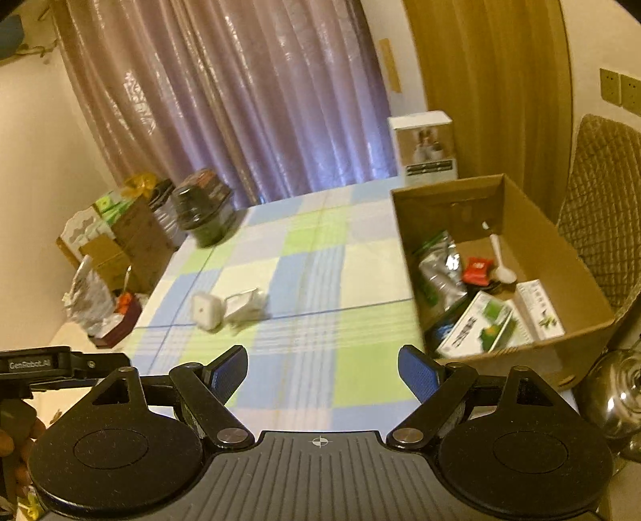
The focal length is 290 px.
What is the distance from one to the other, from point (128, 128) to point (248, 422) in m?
1.961

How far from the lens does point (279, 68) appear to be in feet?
4.210

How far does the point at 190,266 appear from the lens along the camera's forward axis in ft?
2.428

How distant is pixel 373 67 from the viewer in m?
1.229

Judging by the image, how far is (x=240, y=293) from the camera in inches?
21.58

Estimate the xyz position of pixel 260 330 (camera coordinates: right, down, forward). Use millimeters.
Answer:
(-101, 90, 508)

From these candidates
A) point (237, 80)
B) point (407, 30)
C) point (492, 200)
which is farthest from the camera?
point (237, 80)

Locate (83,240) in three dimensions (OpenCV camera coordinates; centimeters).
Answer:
(-113.7, -18.1, 111.8)

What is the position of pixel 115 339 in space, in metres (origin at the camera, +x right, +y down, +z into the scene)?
(-0.854, 0.258, 1.031)

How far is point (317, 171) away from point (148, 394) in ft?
5.718

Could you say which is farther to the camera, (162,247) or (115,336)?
(162,247)

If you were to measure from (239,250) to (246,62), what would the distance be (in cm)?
118.2

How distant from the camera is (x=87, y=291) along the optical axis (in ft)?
3.454

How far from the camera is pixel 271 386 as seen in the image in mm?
414

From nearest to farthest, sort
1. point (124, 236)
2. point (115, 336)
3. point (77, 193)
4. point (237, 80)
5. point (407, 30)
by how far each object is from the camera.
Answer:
point (407, 30) < point (115, 336) < point (124, 236) < point (237, 80) < point (77, 193)

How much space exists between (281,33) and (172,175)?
41.88 inches

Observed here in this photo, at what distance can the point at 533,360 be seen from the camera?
218 millimetres

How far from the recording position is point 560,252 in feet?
0.949

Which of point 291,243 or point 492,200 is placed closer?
point 492,200

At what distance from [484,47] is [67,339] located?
6.996 ft

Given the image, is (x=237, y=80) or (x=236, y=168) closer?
(x=237, y=80)

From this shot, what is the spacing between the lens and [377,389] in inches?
14.43

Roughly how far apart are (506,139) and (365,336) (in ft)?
2.345
